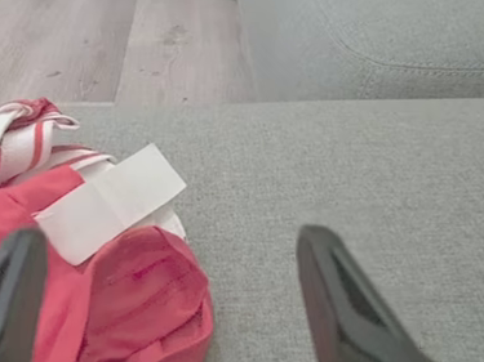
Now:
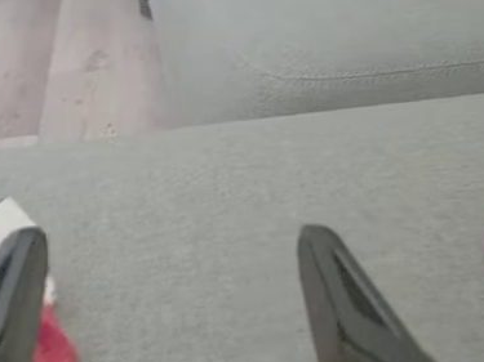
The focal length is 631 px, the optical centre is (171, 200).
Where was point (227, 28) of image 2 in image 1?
[329, 10]
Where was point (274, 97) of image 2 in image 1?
[375, 82]
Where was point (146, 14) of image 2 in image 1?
out of view
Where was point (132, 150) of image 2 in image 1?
[246, 116]
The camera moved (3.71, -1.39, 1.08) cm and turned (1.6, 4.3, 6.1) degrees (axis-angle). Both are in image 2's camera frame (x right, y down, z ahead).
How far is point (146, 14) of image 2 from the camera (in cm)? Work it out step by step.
In image 1: out of view, so can't triangulate
Depth ≈ 182.7 cm
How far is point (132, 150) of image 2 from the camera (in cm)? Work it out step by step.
In image 1: (246, 116)
Lens distortion: small
With the camera's turn undone = (246, 116) rotated by (-1.6, -4.3, -6.1) degrees = (190, 129)
Parallax in x = 190 − 132 = 58 px
Pixels from centre = 190 − 171 = 19 px
Depth = (focal length × move right − pixels from centre × move ahead) / parallax = (631 × 3.71 − 19 × 1.08) / 58 = (2341.01 − 20.52) / 58 = 2320.49 / 58 = 40.0 cm
